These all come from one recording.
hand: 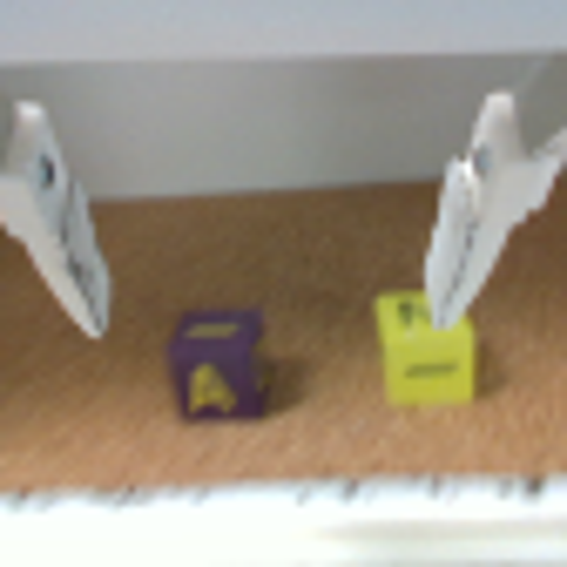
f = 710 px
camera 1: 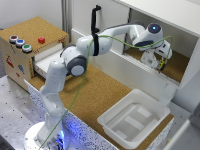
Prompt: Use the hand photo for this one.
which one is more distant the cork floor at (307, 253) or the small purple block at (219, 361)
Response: the cork floor

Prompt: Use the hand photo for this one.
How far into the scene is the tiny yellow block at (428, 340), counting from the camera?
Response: 269mm

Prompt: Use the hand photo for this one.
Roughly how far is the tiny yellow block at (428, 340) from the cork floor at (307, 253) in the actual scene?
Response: 148mm

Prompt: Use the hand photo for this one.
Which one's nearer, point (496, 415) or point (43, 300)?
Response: point (496, 415)

